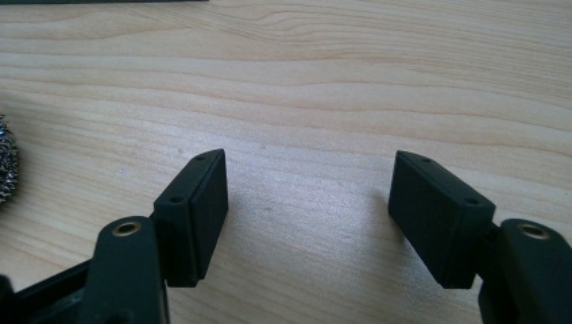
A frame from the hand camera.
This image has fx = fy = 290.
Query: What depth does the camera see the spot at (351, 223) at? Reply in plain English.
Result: Looks like 10.3 cm.
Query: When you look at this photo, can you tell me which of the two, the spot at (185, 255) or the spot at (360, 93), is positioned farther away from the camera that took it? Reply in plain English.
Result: The spot at (360, 93) is the farther one.
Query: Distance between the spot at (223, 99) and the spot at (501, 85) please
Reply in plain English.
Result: The distance is about 12.9 cm.
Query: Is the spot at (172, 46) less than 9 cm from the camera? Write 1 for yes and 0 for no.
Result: 0
